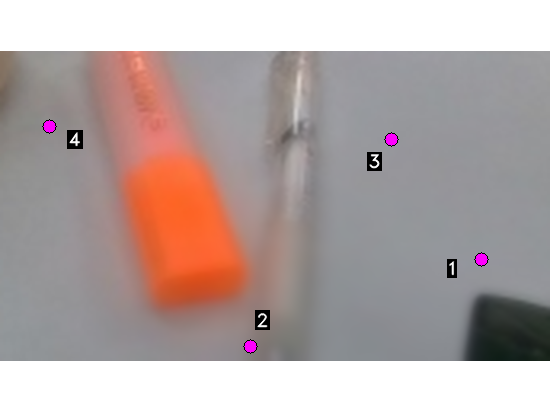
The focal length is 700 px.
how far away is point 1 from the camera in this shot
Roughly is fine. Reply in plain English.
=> Looking through the camera, point 1 is about 19cm away.
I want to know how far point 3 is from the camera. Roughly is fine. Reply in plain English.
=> In this image, the depth of point 3 is roughly 23cm.
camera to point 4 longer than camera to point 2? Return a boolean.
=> true
